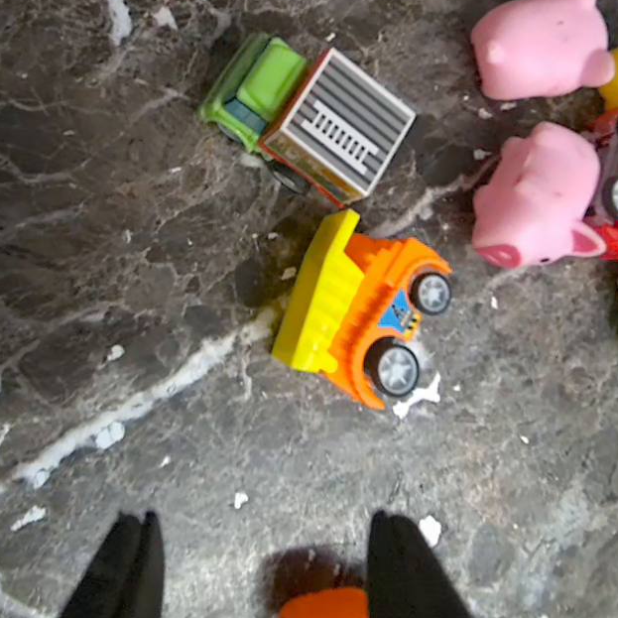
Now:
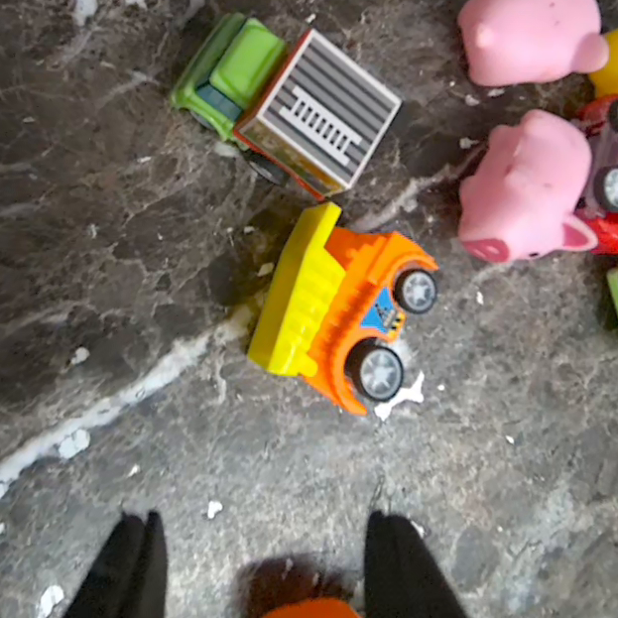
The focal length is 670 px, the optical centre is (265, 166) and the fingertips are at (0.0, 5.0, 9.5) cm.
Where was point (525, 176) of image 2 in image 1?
[535, 185]
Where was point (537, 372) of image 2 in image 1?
[550, 375]
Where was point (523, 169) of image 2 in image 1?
[533, 178]
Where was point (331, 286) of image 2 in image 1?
[351, 288]
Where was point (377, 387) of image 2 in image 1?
[394, 383]
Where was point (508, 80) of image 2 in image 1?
[519, 94]
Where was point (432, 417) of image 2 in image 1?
[448, 416]
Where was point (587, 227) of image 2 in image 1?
[596, 234]
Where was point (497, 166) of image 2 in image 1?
[508, 176]
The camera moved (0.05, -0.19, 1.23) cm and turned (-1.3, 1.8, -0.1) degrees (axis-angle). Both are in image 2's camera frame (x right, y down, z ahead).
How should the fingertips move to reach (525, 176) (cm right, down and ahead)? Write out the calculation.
In image 1: (535, 185)
Lens distortion: small
With the camera's turn undone = (535, 185) rotated by (1.3, -1.8, 0.1) degrees = (511, 170)
Parallax in x = 511 - 525 = -14 px
Pixels from centre = 511 - 265 = 246 px
Depth = (focal length × move right - pixels from centre × move ahead) / parallax = (670 × 0.05 - 246 × 1.23) / (-14) = (33.5 - 302.58) / (-14) = -269.08 / (-14) = 19.2 cm
Right of the camera = (x - centre x) × depth / focal length = (525 - 265) × 19.2 / 670 = 7.5 cm
Down from the camera = (y - centre y) × depth / focal length = (176 - 166) × 19.2 / 670 = 0.3 cm
Offset = (right, down, depth) - fingertips = (7.5, 0.3, 19.2) - (0.0, 5.0, 9.5) = (7.5, -4.7, 9.7) cm
Between the fingers? no
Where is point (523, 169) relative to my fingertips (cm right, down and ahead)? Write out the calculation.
In image 1: (533, 178)
Lens distortion: small
With the camera's turn undone = (533, 178) rotated by (1.3, -1.8, 0.1) degrees = (509, 163)
Parallax in x = 509 - 523 = -14 px
Pixels from centre = 509 - 265 = 244 px
Depth = (focal length × move right - pixels from centre × move ahead) / parallax = (670 × 0.05 - 244 × 1.23) / (-14) = (33.5 - 300.12) / (-14) = -266.62 / (-14) = 19.0 cm
Right of the camera = (x - centre x) × depth / focal length = (523 - 265) × 19.0 / 670 = 7.3 cm
Down from the camera = (y - centre y) × depth / focal length = (169 - 166) × 19.0 / 670 = 0.1 cm
Offset = (right, down, depth) - fingertips = (7.3, 0.1, 19.0) - (0.0, 5.0, 9.5) = (7.3, -4.9, 9.5) cm
Between the fingers? no
